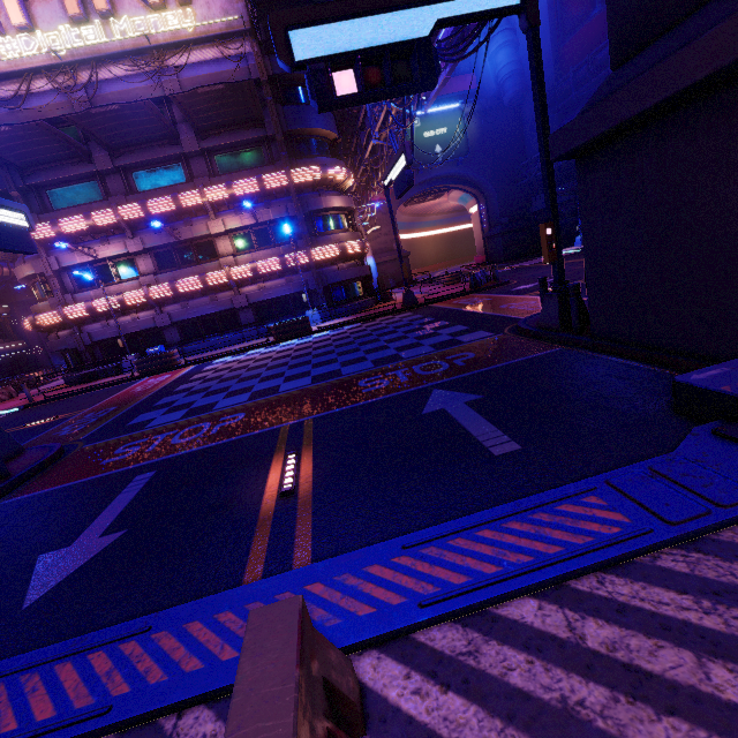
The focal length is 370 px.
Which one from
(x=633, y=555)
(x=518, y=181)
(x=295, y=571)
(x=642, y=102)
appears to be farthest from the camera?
(x=518, y=181)

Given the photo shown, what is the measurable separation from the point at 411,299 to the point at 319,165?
10.1m

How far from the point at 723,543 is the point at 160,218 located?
27.2 meters

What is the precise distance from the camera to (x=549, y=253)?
8.48m

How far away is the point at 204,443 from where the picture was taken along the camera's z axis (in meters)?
7.53

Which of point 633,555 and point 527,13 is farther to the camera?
point 527,13

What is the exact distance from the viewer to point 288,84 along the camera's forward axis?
22672mm

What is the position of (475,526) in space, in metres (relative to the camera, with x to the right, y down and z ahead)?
(0.97, 1.43, 3.36)

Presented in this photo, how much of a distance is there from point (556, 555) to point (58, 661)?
13.5 ft

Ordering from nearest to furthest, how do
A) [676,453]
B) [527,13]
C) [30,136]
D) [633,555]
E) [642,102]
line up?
1. [633,555]
2. [676,453]
3. [642,102]
4. [527,13]
5. [30,136]

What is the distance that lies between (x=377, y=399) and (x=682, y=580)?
5511mm

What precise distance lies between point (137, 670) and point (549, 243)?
963 centimetres

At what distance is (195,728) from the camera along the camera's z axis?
2.35 m

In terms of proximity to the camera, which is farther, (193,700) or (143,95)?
(143,95)

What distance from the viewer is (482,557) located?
9.86 feet

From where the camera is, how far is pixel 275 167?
22.8 m

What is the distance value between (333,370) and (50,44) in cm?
2433

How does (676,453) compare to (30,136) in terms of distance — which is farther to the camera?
(30,136)

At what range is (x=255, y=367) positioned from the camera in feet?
49.3

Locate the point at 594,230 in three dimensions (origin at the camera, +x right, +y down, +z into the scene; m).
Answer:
(4.10, -2.53, 6.71)

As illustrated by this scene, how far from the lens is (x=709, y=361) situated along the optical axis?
5.21 meters

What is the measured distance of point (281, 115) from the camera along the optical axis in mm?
22156

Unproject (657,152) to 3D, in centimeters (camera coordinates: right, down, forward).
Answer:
(409, -306, 522)
